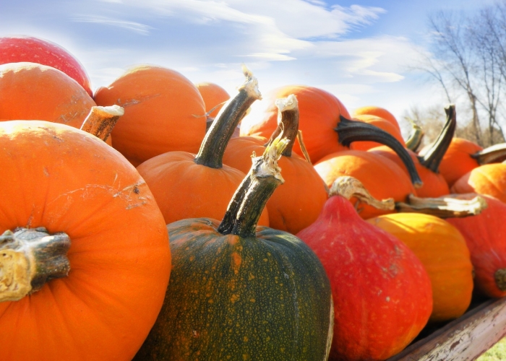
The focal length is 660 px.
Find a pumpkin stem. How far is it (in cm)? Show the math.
Position in the image: (254, 192)
Edge pixels: (232, 234), (282, 134)
Apparent size = √((282 − 232)² + (234 − 134)²) = 112 px
Actual size ≈ 13.0 cm
Depth = focal length × actual size ÷ apparent size = 660 × 13.0 ÷ 112 = 76.6 cm
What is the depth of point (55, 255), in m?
0.595
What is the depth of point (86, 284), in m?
0.648
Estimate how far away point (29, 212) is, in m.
0.630
